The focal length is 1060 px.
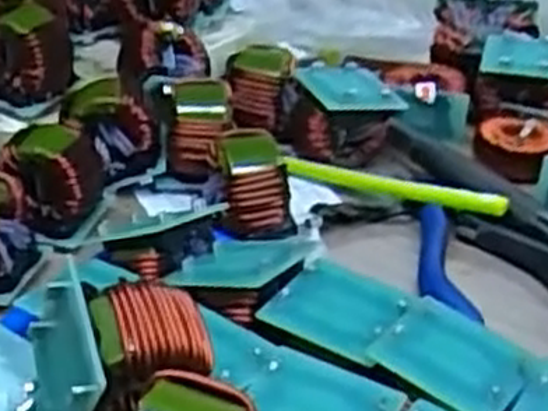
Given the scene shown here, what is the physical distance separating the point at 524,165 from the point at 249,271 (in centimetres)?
21.8

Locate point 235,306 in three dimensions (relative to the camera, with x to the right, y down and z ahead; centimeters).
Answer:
(-1.5, 3.8, 39.9)

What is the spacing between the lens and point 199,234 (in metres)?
0.432

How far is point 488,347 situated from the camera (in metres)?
0.379

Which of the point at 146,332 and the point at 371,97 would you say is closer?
the point at 146,332

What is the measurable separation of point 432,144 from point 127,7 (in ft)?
0.647

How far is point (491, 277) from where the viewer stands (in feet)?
1.669

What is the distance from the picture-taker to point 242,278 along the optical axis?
404 millimetres

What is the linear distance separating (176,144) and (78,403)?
0.849 ft

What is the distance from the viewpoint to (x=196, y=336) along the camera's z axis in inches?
12.41

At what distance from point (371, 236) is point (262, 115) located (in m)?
0.097

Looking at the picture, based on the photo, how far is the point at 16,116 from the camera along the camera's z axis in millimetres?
555

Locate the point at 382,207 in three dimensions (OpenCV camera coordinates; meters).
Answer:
(0.053, 0.001, 0.536)

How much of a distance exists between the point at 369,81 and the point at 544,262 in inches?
5.23

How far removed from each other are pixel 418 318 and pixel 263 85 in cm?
22.1

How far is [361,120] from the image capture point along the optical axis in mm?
562

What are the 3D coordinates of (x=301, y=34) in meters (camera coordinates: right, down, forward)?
(0.016, -0.101, 0.638)

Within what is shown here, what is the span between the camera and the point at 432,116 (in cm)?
59.8

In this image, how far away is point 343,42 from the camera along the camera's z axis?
24.64 inches
